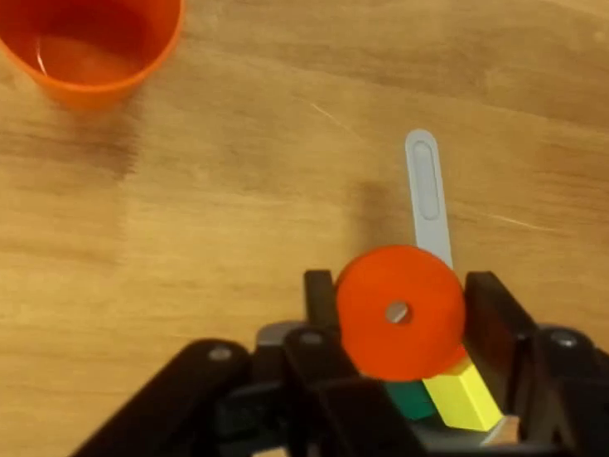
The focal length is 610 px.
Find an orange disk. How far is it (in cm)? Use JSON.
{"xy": [402, 308], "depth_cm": 16.7}
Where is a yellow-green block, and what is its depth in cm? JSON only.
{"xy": [461, 396], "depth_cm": 30.9}
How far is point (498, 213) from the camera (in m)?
0.40
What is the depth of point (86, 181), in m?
0.32
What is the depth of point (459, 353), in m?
0.17
